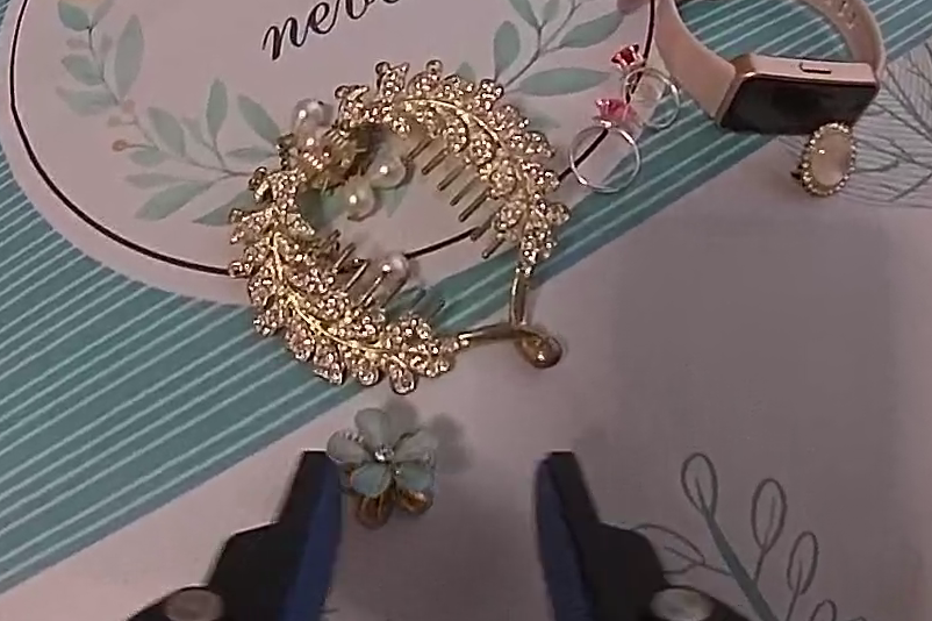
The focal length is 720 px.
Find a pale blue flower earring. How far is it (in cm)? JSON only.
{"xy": [385, 462], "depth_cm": 14.2}
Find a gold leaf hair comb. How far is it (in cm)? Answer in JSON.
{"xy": [402, 232], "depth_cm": 16.1}
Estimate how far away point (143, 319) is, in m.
0.154
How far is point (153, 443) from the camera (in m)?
0.144
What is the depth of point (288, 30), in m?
0.182
